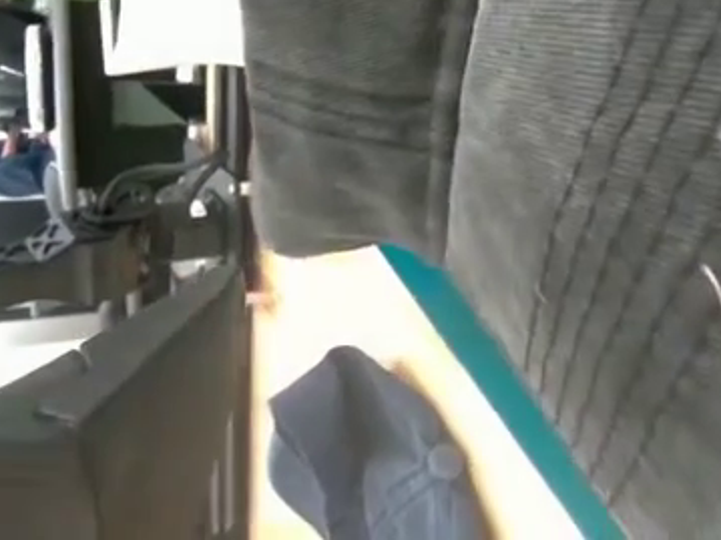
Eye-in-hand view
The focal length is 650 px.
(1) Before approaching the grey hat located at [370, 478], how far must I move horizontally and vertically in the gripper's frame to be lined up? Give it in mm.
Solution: Shift 14 millimetres left and 247 millimetres down.
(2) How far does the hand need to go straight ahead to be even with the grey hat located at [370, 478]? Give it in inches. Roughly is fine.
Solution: Looks like 8 inches.
